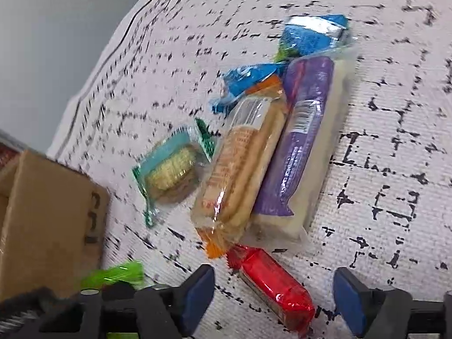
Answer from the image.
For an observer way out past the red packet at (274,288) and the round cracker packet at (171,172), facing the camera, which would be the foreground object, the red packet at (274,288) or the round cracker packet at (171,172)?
the round cracker packet
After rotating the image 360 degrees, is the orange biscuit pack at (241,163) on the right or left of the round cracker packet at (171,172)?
right
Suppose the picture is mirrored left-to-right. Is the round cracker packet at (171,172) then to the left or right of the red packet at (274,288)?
right
